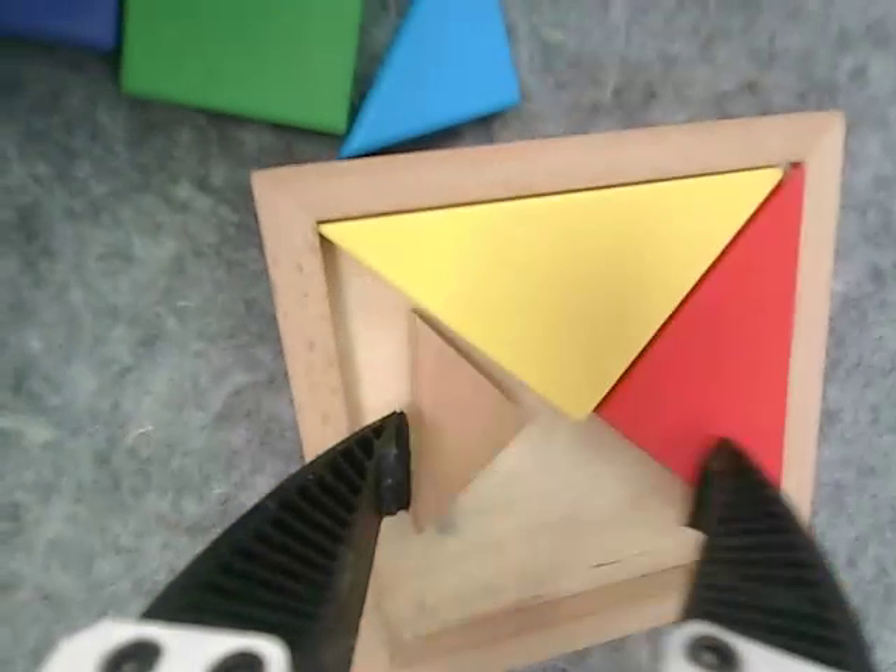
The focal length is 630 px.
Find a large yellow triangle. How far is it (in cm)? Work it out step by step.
Position in the image: (557, 283)
Edge pixels: (550, 196), (577, 418)
Apparent size = sqrt((577 - 550)**2 + (418 - 196)**2) = 224 px
Real size ~ 5.0 cm
Depth = focal length * real size / apparent size = 630 * 5.0 / 224 = 14.1 cm
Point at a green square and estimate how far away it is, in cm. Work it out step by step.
Position in the image: (259, 59)
Edge pixels: (124, 55), (353, 67)
Apparent size = sqrt((353 - 124)**2 + (67 - 55)**2) = 229 px
Real size ~ 3.6 cm
Depth = focal length * real size / apparent size = 630 * 3.6 / 229 = 9.9 cm
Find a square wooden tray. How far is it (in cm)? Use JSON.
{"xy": [343, 321], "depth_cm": 12.7}
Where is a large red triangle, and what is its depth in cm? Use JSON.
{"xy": [707, 381], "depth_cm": 14.5}
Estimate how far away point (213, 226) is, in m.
0.118
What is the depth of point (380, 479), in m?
0.112
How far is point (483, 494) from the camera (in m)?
0.148
